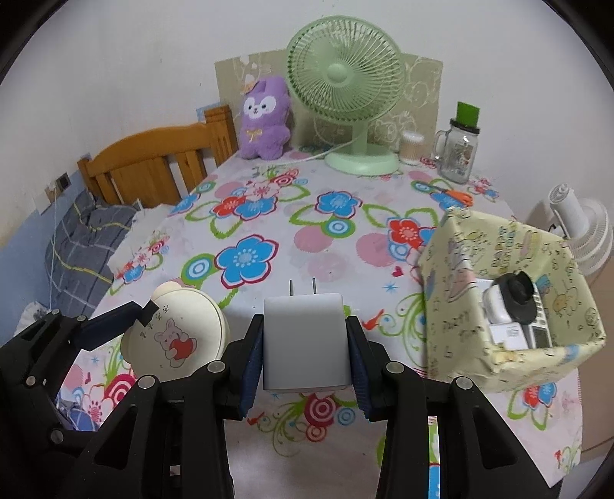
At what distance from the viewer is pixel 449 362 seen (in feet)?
0.451

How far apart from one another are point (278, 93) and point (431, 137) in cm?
40.1

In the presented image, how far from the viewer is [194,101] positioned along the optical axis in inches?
20.96

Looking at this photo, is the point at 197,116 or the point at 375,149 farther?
the point at 197,116

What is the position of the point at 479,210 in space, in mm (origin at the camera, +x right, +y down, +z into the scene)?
(335, -101, 357)

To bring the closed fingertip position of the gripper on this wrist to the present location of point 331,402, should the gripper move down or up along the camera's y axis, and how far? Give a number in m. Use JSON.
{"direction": "down", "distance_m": 0.082}

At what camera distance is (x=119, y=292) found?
271mm

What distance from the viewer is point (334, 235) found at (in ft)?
1.060

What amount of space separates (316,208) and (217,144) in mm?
432

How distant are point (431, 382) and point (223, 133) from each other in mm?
697

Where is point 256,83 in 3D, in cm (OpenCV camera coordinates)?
(-12.2, -44.9, 45.7)

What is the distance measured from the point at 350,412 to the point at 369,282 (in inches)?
5.68

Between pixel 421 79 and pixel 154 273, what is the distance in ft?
2.249

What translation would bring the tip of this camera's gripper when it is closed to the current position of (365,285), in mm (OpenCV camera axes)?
(67, -11, 131)

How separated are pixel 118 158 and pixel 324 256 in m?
0.966

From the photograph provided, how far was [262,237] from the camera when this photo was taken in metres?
0.330

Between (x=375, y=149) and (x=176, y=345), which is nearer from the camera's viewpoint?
(x=176, y=345)

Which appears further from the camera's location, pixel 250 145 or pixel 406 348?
pixel 250 145

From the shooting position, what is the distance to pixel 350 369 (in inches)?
3.63

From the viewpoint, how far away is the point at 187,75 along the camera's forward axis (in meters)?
0.468

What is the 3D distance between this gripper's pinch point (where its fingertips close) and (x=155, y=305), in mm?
102

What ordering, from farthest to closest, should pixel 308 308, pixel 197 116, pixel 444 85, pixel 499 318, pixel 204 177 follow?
1. pixel 204 177
2. pixel 197 116
3. pixel 444 85
4. pixel 499 318
5. pixel 308 308

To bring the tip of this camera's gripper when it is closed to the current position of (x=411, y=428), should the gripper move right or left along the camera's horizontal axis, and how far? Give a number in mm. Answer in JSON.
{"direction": "right", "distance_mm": 28}

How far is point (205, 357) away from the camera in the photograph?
0.368ft

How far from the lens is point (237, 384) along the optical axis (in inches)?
2.78

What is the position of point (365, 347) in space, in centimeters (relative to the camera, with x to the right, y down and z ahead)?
(2.4, 3.4, 9.0)

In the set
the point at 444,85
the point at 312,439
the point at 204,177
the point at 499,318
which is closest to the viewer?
the point at 312,439
